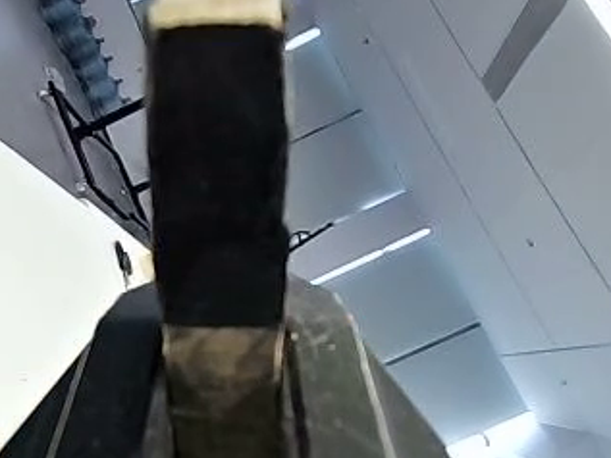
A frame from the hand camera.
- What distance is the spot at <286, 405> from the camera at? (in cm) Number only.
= 6.3
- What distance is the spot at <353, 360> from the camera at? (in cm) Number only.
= 6.8
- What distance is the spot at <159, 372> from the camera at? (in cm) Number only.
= 6.6
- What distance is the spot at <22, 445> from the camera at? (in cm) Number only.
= 5.6
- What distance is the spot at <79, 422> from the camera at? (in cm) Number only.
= 5.8
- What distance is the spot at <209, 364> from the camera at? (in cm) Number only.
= 6.5
